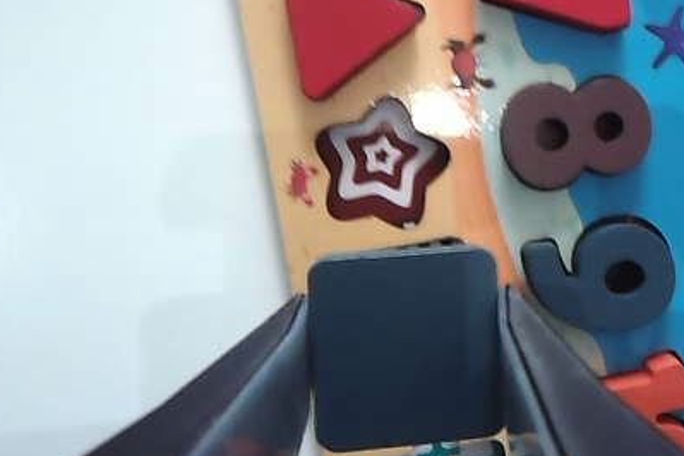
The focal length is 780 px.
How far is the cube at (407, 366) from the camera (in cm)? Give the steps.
True size ≈ 2.9 cm
Opposite edges: (396, 250), (415, 444)
Size in pixels = √((415 - 396)² + (444 - 250)²) = 195 px
Depth = focal length × true size / size in pixels = 780 × 2.9 / 195 = 11.6 cm
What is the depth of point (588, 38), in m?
0.213
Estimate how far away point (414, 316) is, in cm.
11.4
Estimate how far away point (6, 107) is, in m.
0.199
